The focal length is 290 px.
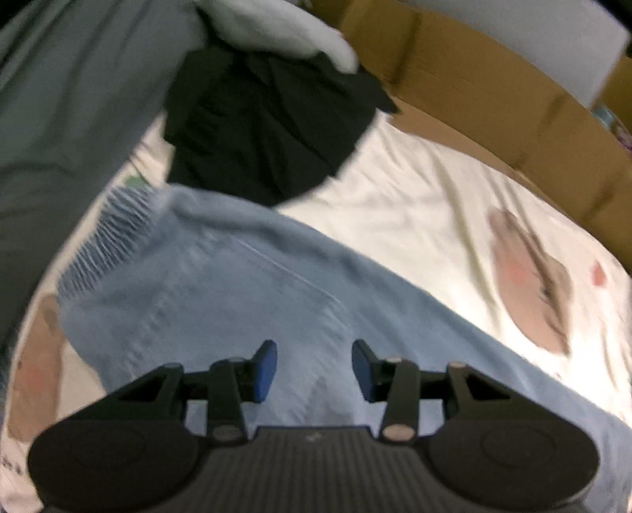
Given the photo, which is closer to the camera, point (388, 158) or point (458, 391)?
point (458, 391)

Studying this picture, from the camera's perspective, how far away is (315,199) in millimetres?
297

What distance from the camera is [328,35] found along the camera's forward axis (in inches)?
11.27

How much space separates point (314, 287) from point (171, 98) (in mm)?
279

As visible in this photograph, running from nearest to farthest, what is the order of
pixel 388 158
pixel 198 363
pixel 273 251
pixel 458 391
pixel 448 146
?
pixel 458 391 < pixel 198 363 < pixel 273 251 < pixel 388 158 < pixel 448 146

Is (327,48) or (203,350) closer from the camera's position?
(203,350)

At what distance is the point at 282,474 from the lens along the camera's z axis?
45 millimetres

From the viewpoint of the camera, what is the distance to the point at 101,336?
195mm

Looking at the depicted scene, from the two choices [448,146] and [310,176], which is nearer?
[310,176]

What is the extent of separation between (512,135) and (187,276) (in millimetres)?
589

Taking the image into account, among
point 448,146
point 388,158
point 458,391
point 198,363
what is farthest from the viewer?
point 448,146

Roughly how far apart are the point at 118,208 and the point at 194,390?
0.839 ft

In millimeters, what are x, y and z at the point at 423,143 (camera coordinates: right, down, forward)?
(158, -185, 386)

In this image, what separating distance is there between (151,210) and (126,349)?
0.133 meters

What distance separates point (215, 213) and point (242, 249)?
0.043 metres

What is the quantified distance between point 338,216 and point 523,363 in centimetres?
27.9

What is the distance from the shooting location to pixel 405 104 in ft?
1.574

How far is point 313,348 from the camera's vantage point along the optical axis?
241 mm

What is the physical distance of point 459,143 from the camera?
1.481 ft

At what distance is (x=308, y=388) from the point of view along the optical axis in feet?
0.747

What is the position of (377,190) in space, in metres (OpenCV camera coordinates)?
(0.069, -0.090, 0.325)

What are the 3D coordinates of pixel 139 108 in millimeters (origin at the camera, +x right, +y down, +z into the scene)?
(-222, -198, 270)

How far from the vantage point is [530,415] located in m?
0.053
